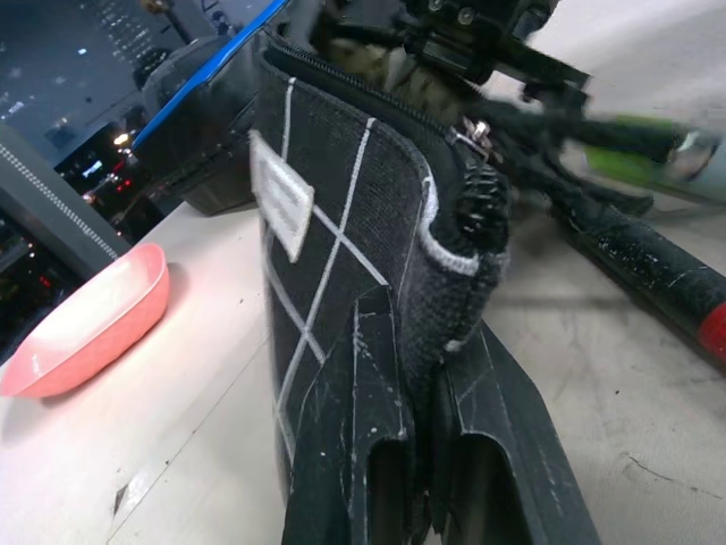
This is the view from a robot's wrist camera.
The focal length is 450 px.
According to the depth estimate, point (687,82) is 8 in from the camera.
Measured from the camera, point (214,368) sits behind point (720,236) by 4 in.
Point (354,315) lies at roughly 3 in from the camera.
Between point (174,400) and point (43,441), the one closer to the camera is point (174,400).
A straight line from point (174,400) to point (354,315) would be 8 in long.
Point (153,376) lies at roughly 11 in from the camera.
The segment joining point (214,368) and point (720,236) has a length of 9 in.
